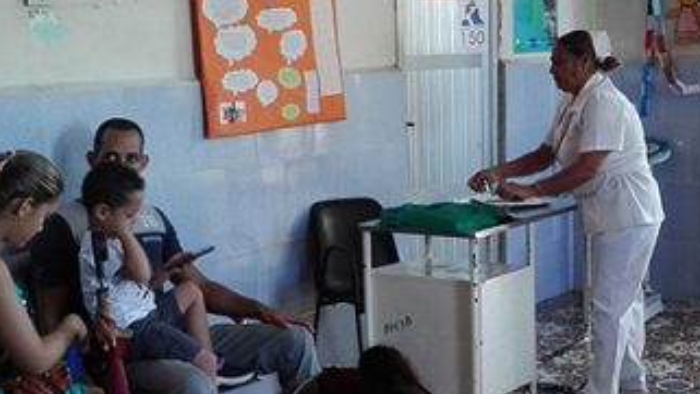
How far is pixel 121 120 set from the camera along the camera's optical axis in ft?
12.5

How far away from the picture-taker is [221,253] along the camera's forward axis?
4428 millimetres

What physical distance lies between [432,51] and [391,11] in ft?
1.37

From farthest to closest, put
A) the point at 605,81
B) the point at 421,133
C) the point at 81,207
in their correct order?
the point at 421,133, the point at 605,81, the point at 81,207

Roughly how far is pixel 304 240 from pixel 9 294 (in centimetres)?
193

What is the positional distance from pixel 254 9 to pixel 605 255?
1562 mm

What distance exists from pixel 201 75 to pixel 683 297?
324 cm

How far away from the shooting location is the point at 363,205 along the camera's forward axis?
190 inches

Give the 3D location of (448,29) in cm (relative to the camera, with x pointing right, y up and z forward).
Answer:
(45, 78, 557)

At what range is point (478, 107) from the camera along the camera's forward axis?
19.2 feet

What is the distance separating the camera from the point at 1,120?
12.1ft

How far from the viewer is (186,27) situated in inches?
169

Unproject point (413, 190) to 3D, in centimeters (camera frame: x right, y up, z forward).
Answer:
(28, 3, 540)

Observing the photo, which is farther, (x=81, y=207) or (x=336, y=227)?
(x=336, y=227)

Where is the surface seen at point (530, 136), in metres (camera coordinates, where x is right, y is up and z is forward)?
(0.93, 0.31, 6.18)

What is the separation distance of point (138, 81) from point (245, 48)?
0.47 meters

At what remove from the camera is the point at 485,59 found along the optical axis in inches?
231

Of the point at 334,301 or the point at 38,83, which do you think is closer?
the point at 38,83

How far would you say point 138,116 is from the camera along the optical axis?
4.09m

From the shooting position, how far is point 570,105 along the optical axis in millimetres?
4372

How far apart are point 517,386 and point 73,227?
1655 mm

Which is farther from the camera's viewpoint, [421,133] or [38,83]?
[421,133]

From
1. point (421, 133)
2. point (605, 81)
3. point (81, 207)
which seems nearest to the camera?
point (81, 207)
